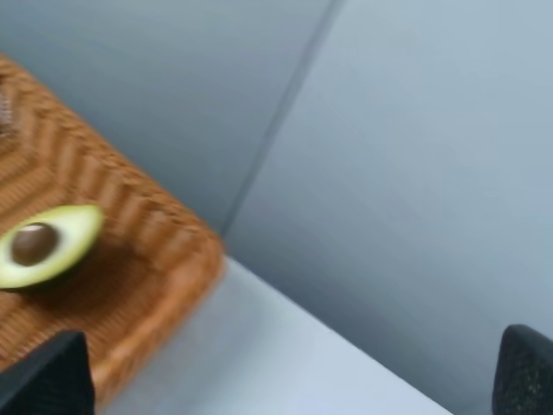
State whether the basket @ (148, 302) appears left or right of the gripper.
left

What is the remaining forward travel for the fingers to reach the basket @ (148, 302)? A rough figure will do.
0.30 m

